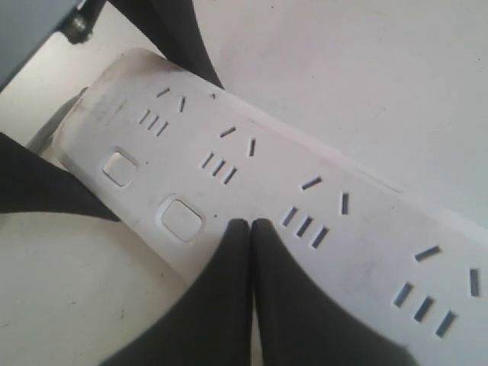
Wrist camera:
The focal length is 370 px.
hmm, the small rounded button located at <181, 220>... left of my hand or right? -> My answer: left.
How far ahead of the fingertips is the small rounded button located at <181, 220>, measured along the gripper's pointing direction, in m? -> Around 0.014 m to go.
